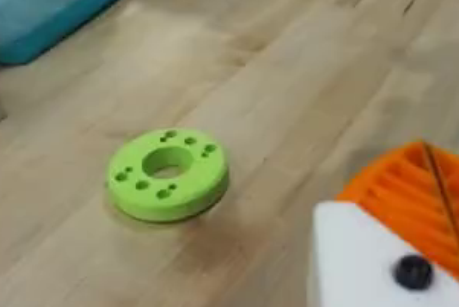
Does the bright green disc have a width larger than 10 cm? True or false?
Answer:
False
Depth estimate for the bright green disc, please. Report lengths in centimeters.
Answer:
43.6
